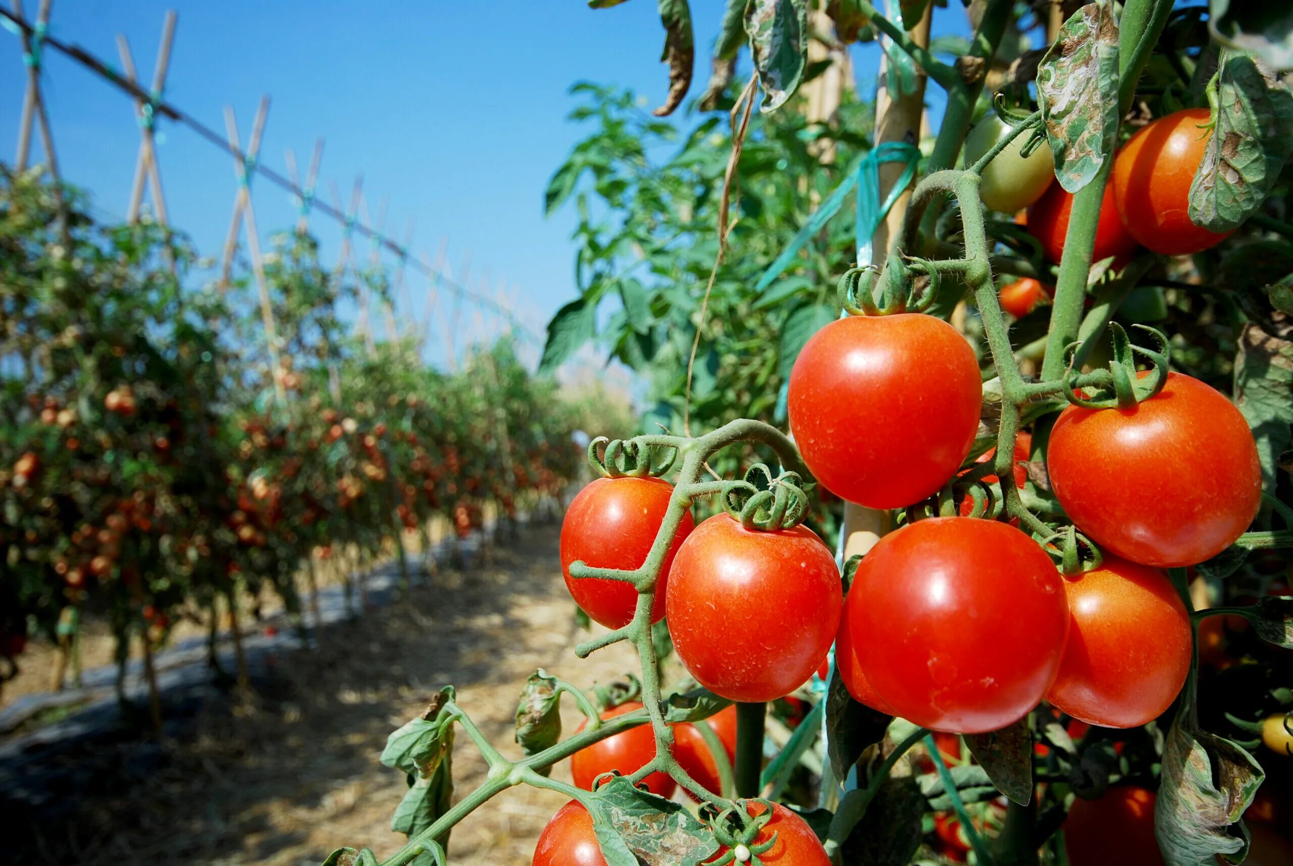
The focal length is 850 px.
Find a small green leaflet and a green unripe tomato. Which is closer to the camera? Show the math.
Small green leaflet: pixel (1007, 759), depth ≈ 30.3 cm
Green unripe tomato: pixel (1009, 167), depth ≈ 36.6 cm
Depths: 30.3 < 36.6
Answer: small green leaflet
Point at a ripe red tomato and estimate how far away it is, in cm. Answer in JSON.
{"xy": [958, 623], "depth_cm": 25.8}
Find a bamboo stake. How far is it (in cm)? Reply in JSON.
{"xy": [251, 233], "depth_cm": 290.0}
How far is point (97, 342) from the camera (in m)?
1.755
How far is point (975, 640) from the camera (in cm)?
25.6
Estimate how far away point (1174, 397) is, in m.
0.274
